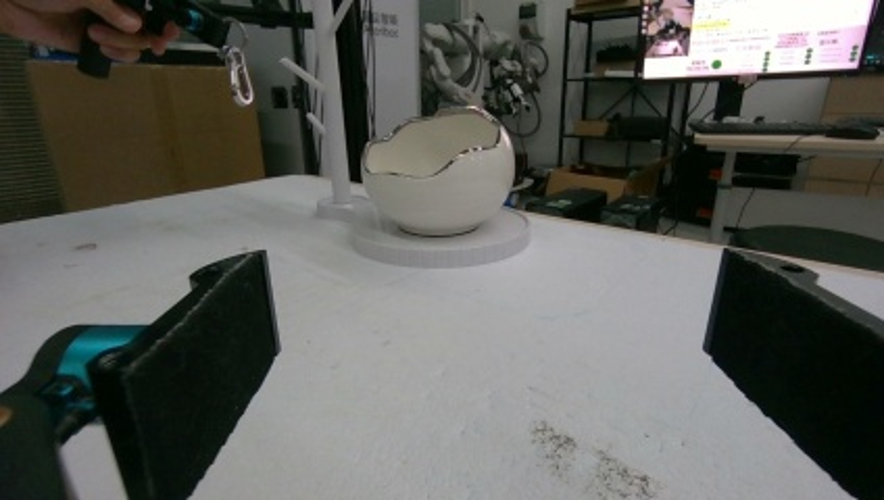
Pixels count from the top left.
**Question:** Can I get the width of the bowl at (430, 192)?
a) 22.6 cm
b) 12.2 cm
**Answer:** b) 12.2 cm

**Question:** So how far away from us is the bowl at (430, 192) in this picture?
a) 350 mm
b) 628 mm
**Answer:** a) 350 mm

